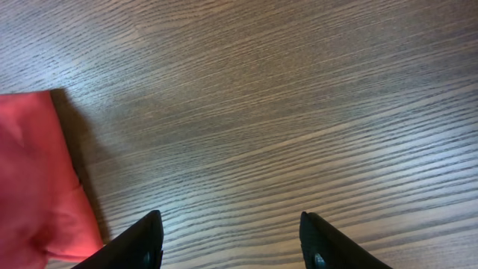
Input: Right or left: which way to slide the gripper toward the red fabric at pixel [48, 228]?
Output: left
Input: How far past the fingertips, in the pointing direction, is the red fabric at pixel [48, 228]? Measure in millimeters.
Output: around 119 mm
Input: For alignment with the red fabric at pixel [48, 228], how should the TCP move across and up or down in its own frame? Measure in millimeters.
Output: 203 mm to the left, 128 mm down
